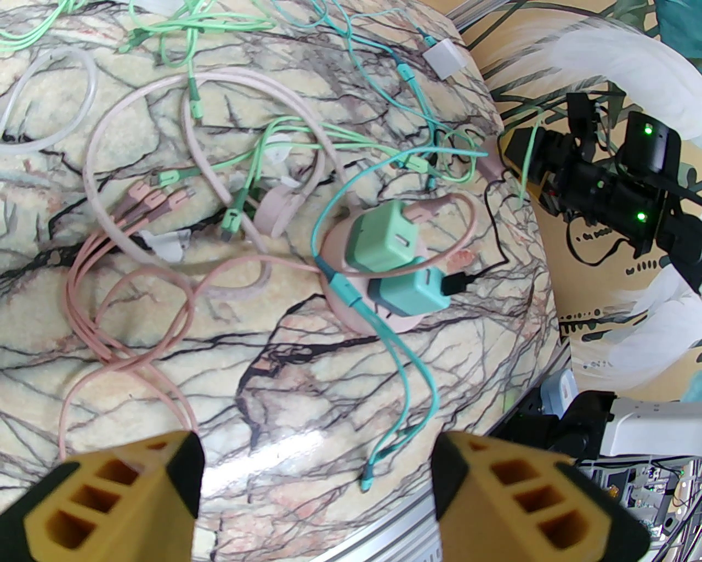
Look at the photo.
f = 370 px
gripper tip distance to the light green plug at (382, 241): 15.3 cm.
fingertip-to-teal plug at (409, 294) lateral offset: 6.9 cm right.
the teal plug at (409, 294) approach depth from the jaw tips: 13.7 cm.
